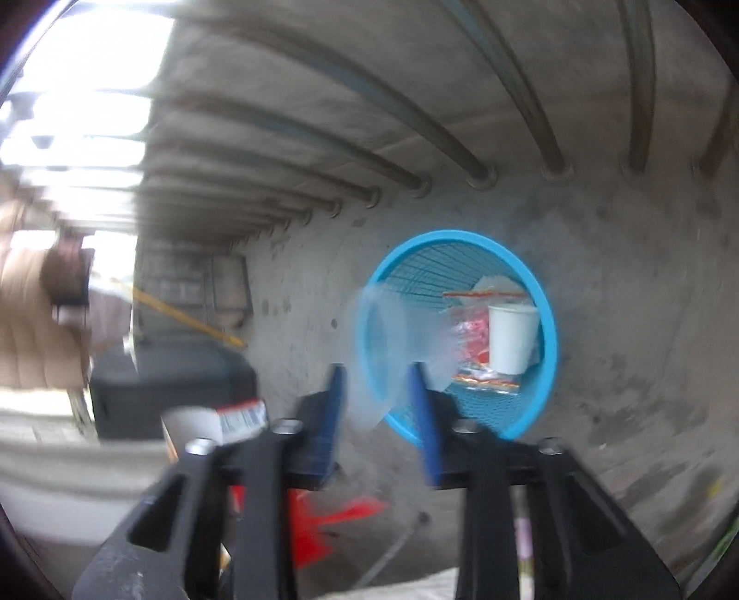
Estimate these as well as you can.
Quick one: depth of the point at [235, 241]? (Unit: m) Return JSON.
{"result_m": 1.276}
how far away is the point at [237, 112] from the camera in this shot
(Unit: m) Return JSON.
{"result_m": 0.259}
At what distance from the camera does the point at [354, 174] appear? (Unit: m) Return JSON.
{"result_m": 0.645}
which one is more distant the point at [307, 238] or the point at [173, 284]
Return JSON.
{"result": "point at [173, 284]"}
Please give distance of the point at [237, 214] from the point at [173, 284]. (Unit: m) Return JSON.
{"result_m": 0.742}
how far between the point at [235, 241] and the point at [237, 112]
(Unit: m) Return JSON.
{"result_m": 1.153}
